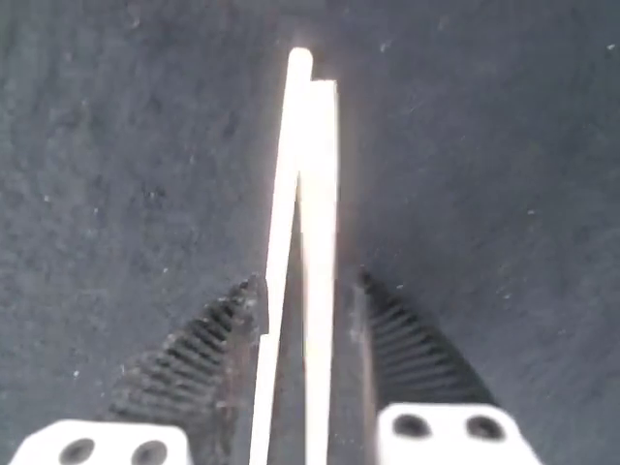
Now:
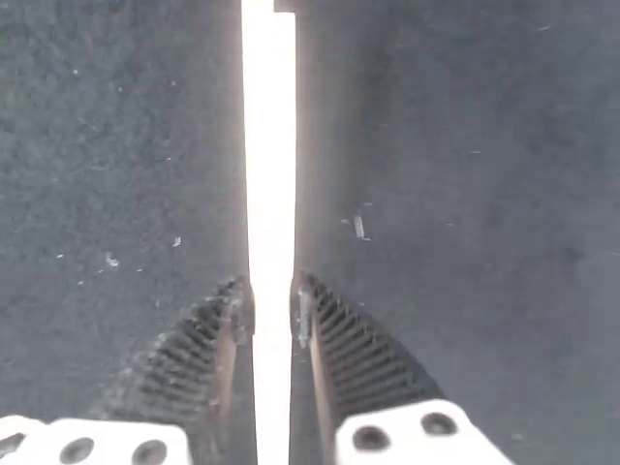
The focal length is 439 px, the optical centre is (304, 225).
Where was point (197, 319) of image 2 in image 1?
on the gripper
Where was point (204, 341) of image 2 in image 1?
on the gripper
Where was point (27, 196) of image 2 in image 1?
[30, 321]
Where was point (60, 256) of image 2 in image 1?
[76, 373]
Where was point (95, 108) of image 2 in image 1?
[79, 226]
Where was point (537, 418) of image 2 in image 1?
out of view
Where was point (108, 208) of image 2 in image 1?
[114, 324]
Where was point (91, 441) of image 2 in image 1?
on the gripper
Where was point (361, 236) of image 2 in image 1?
hidden
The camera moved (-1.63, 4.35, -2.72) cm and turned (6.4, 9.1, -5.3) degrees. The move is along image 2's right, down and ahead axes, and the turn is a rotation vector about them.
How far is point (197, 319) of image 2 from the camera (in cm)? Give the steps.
Match in image 1: it moves with the camera, so can't triangulate
Depth: about 10.6 cm
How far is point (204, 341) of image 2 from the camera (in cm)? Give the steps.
Match in image 1: it moves with the camera, so can't triangulate
Depth: about 9.8 cm
